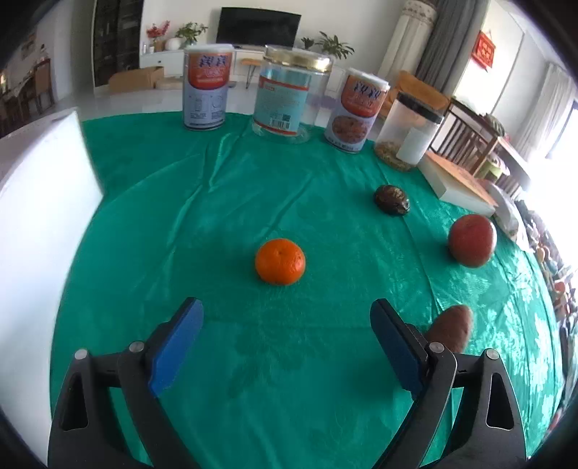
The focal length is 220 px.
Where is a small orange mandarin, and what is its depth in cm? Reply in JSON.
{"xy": [280, 262], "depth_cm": 14.8}
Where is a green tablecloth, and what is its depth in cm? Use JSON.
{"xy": [253, 379], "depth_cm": 11.8}
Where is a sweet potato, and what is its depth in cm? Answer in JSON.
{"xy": [450, 330], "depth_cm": 12.6}
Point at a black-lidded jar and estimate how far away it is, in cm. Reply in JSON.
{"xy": [408, 135], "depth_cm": 28.0}
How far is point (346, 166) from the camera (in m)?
0.28
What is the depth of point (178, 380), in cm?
10.5
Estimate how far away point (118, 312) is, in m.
0.12
